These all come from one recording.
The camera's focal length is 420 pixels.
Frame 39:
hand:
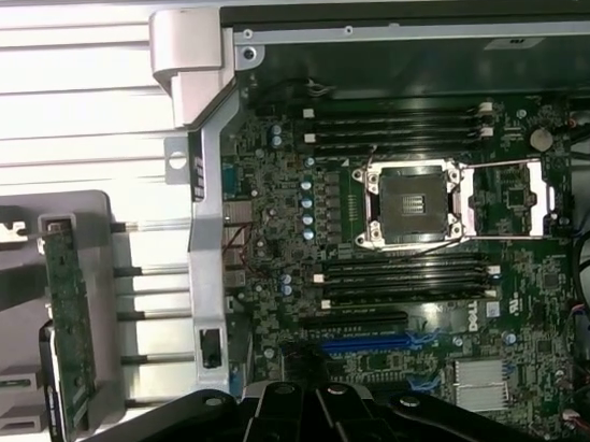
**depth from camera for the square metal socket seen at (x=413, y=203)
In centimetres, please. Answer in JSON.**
{"answer_cm": 36.3}

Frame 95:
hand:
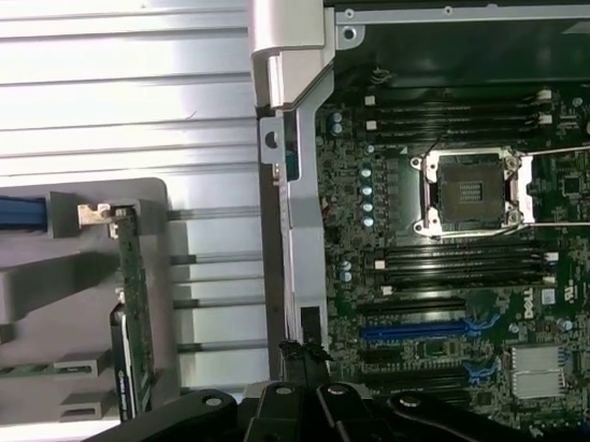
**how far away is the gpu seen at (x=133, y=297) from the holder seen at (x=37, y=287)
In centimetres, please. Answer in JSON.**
{"answer_cm": 6.6}

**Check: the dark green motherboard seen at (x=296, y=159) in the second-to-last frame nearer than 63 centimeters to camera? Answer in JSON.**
{"answer": true}

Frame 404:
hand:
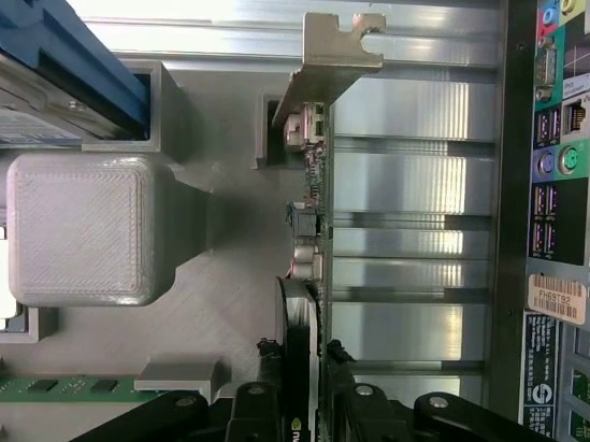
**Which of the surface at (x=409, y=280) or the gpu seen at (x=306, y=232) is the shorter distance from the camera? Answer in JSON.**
{"answer": "gpu seen at (x=306, y=232)"}

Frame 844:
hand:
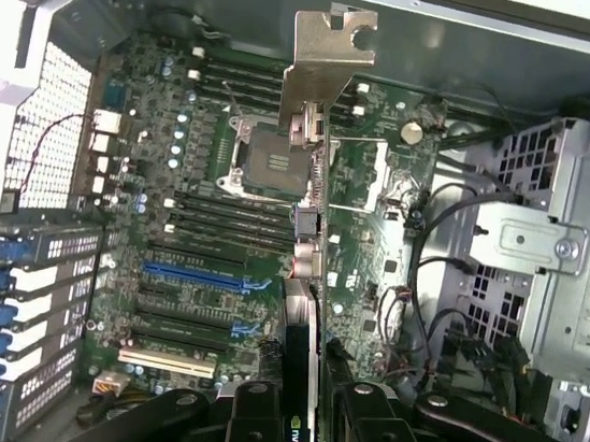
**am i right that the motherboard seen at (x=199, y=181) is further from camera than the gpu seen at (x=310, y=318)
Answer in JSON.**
{"answer": true}

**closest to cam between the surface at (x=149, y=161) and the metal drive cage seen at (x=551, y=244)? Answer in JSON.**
{"answer": "metal drive cage seen at (x=551, y=244)"}

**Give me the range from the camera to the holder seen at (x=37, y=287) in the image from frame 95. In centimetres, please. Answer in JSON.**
{"answer_cm": 25.3}

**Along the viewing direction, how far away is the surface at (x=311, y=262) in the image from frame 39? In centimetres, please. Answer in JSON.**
{"answer_cm": 35.9}

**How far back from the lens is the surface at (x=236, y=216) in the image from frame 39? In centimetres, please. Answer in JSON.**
{"answer_cm": 32.6}

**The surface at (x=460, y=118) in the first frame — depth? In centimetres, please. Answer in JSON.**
{"answer_cm": 36.2}

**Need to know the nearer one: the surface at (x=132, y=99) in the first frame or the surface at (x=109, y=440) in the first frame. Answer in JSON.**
{"answer": "surface at (x=109, y=440) in the first frame"}

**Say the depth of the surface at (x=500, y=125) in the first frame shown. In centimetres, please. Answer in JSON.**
{"answer_cm": 36.8}

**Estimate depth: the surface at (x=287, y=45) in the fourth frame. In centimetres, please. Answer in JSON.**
{"answer_cm": 35.4}

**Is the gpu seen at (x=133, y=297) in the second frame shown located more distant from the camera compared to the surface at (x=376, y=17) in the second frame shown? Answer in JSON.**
{"answer": true}

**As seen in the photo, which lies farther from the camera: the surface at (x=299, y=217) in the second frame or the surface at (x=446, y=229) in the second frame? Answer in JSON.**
{"answer": "surface at (x=446, y=229) in the second frame"}

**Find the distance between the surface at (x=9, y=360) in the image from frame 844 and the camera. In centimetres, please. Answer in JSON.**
{"answer_cm": 26.8}

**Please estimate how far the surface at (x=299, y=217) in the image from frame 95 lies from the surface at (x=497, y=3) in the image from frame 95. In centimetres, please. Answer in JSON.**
{"answer_cm": 14.6}

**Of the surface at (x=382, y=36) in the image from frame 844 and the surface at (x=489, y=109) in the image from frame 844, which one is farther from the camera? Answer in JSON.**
{"answer": "surface at (x=489, y=109) in the image from frame 844"}

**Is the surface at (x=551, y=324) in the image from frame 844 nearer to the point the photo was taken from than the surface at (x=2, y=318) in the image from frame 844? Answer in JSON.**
{"answer": false}

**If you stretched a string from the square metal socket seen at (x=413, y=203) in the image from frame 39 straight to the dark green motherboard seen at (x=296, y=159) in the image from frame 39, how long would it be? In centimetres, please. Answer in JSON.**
{"answer_cm": 10.6}

